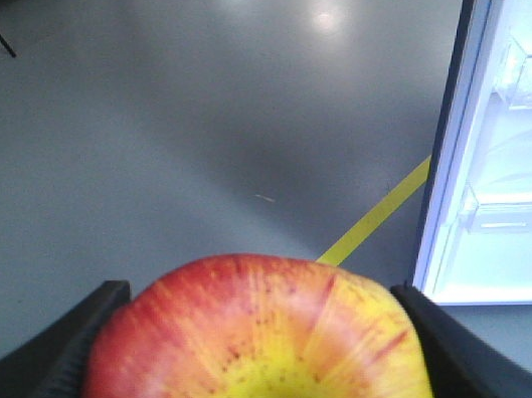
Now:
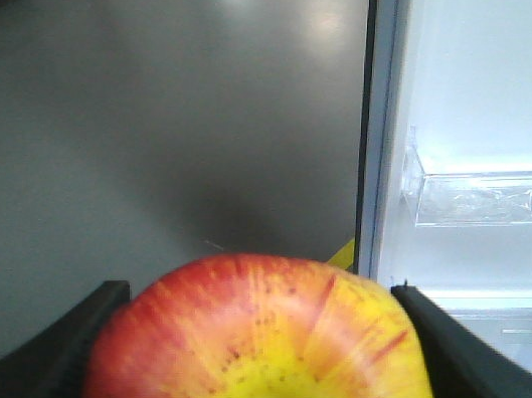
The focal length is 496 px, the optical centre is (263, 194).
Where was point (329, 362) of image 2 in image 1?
moved
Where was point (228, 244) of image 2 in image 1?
[279, 196]
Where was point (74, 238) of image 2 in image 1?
[134, 195]
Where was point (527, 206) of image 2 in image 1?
out of view
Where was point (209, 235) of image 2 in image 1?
[260, 189]
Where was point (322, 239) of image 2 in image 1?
[366, 189]
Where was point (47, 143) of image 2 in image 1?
[95, 114]
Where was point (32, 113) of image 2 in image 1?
[76, 88]
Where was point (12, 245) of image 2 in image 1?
[76, 203]
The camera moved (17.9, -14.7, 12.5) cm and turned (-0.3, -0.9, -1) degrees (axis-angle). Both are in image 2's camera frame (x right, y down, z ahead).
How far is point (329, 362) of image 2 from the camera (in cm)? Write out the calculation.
Same point in image 1: it moved, so can't triangulate
Depth ≈ 8.7 cm
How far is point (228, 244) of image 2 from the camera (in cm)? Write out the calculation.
Same point in image 1: (279, 196)
Lens distortion: small
With the camera's turn undone = (279, 196) rotated by (0.3, 0.9, 1) degrees = (287, 194)
Parallax in x = 287 − 228 = 59 px
Pixels from centre = 287 − 263 = 24 px
Depth = (focal length × move right − pixels from centre × move ahead) ÷ parallax = (496 × 17.9 − 24 × 12.5) ÷ 59 = (8878.4 − 300) ÷ 59 = 8578.4 ÷ 59 = 145.4 cm
